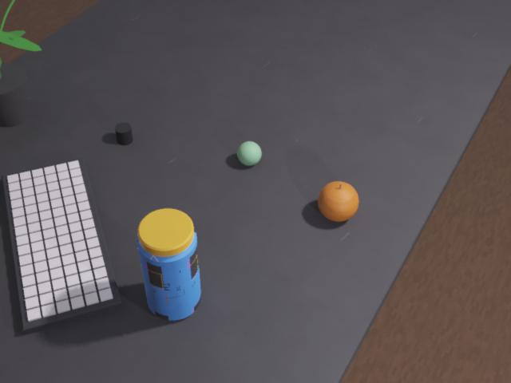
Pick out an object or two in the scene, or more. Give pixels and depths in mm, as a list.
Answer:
- jar [169, 263]: 792 mm

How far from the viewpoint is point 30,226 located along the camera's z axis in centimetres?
97.5

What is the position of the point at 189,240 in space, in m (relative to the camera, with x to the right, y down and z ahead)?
(-0.079, 0.059, 0.793)

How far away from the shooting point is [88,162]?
1095mm

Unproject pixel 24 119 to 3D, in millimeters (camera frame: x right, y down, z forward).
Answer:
(-405, -126, 1159)

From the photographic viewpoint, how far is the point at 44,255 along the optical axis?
93.8 cm

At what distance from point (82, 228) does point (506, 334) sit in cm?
136.4

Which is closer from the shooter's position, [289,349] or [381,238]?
[289,349]

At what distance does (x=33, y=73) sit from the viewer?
4.133 ft

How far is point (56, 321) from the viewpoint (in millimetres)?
870

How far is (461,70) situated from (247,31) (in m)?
0.435

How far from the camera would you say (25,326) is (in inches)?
33.89

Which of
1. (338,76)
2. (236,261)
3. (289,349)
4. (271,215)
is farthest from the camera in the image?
(338,76)

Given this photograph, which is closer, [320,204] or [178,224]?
[178,224]

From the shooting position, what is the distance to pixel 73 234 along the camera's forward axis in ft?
3.169

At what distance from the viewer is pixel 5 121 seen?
1140 millimetres

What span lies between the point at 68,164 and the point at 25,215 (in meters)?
0.117

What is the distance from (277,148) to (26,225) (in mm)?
422
